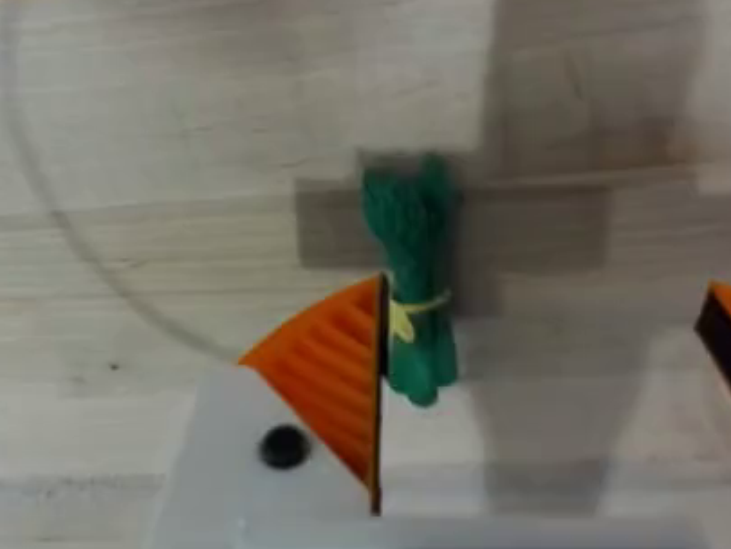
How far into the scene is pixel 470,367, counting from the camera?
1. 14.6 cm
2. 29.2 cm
2. 29.2 cm
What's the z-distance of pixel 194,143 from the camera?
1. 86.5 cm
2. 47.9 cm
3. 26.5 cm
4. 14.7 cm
3. 26.5 cm
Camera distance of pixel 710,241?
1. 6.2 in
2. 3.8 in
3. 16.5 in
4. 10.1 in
4. 10.1 in
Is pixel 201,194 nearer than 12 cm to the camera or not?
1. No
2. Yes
1. No
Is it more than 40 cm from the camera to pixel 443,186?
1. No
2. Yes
1. No
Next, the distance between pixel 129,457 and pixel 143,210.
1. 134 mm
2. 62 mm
1. 134 mm
